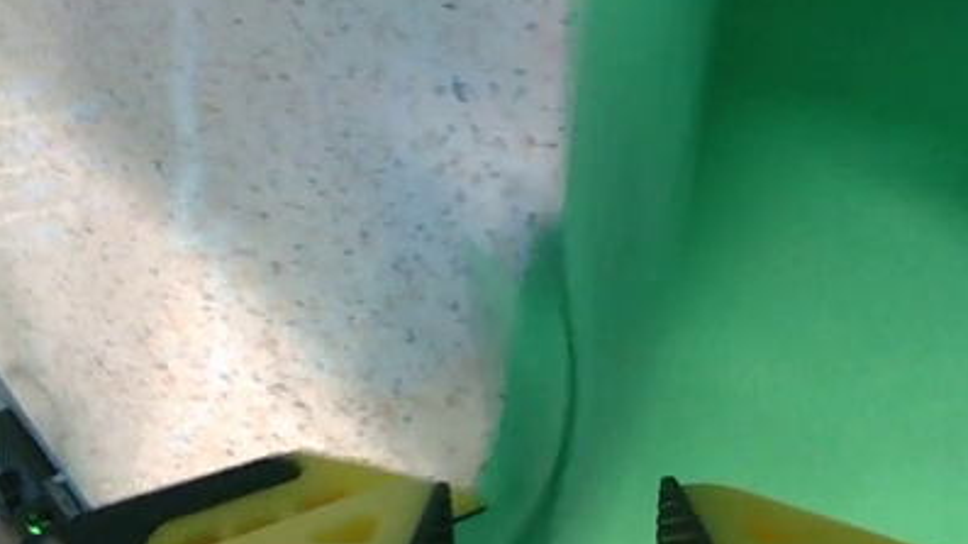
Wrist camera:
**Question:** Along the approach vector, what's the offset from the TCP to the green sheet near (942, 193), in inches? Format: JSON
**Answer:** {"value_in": 1.5}

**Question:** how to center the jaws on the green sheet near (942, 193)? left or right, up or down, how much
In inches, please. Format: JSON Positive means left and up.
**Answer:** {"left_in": -1.9, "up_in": 0.7}

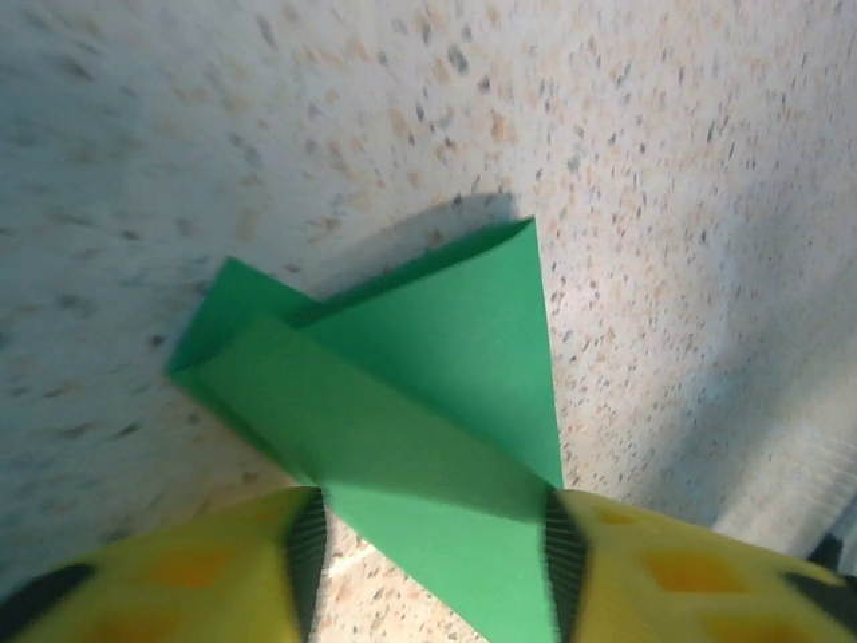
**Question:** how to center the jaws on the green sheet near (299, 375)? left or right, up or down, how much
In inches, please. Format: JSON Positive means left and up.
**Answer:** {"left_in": 0.8, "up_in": 1.1}

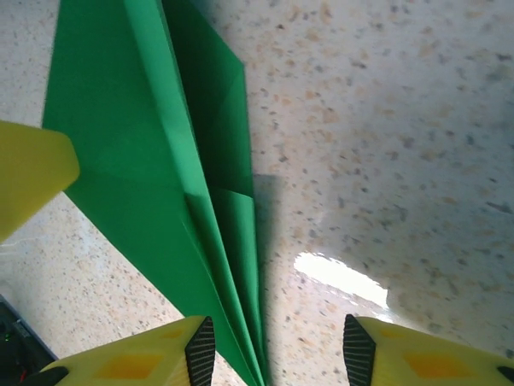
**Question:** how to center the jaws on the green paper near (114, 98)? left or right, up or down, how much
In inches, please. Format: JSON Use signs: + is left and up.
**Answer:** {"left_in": 2.5, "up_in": 2.1}

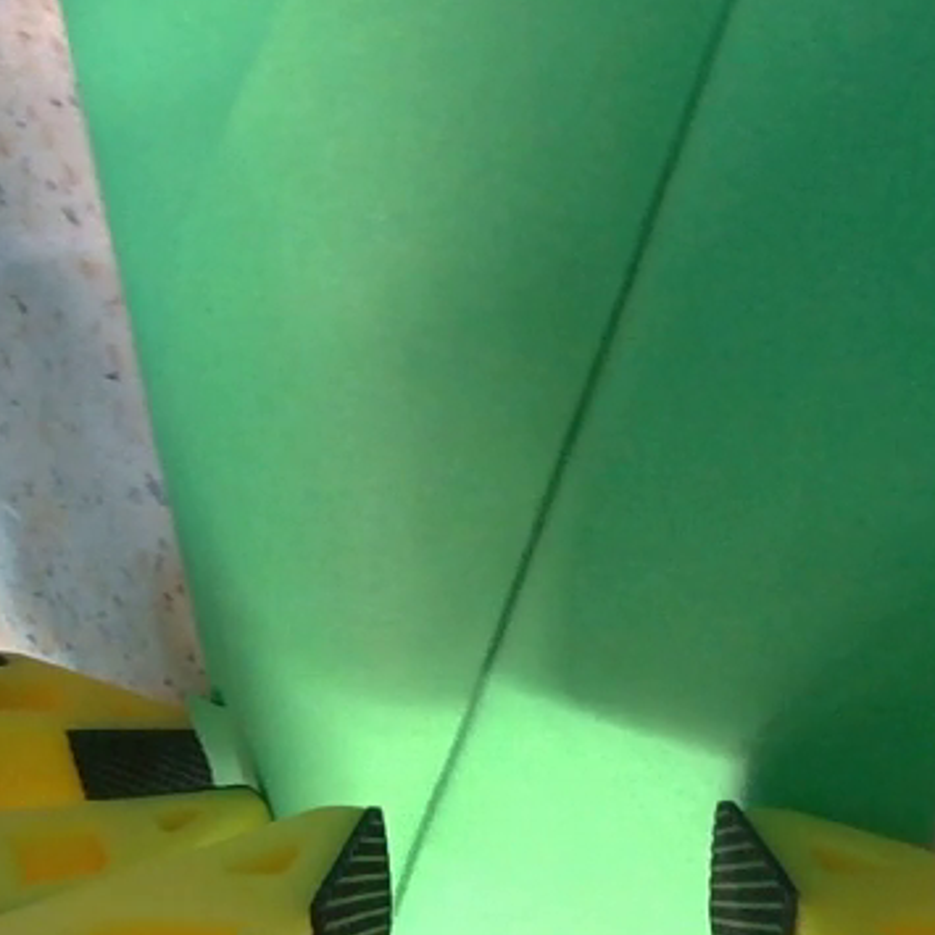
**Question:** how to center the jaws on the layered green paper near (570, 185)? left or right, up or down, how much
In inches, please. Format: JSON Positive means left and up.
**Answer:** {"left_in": -0.1, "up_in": 2.2}

